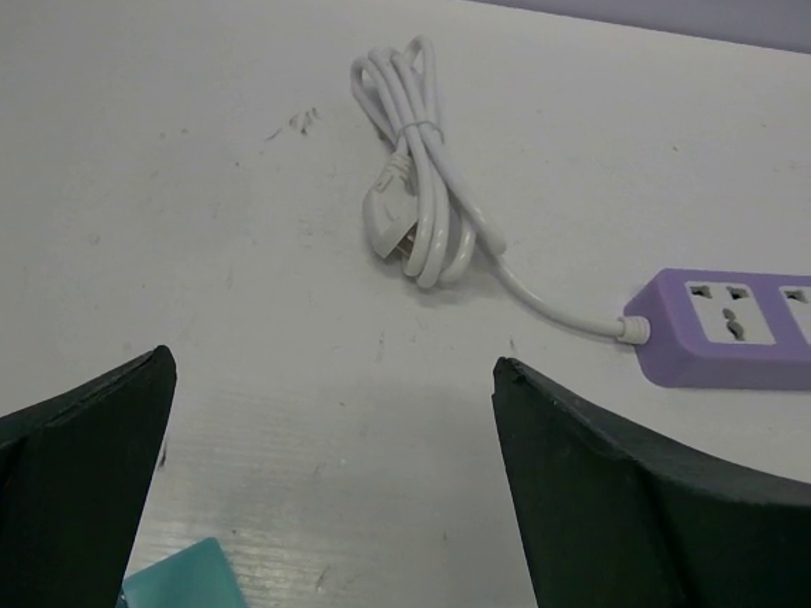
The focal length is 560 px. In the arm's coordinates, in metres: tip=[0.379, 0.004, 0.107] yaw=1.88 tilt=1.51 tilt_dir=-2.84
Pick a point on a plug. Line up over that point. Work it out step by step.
Plug: at (389, 205)
Spot straight below the gripper: (315, 481)
Gap right in the image ≈ 0.029 m
Gap up in the image ≈ 0.126 m
Image right, in the arm's axes = (cos(yaw), sin(yaw)) = (cos(1.88), sin(1.88)) = (-0.304, 0.953)
Image up, in the arm's axes = (-sin(yaw), cos(yaw)) = (-0.953, -0.304)
Move = gap right × image right + gap up × image up = 0.029 × (-0.304, 0.953) + 0.126 × (-0.953, -0.304) = (-0.129, -0.011) m
New position = tip + move = (0.379, 0.004) + (-0.129, -0.011) = (0.250, -0.007) m
Length of the move = √((-0.129)² + (-0.011)²) = 0.129 m
Lined up to begin with (within 0.02 m)? 0.129 ≥ 0.02, so no
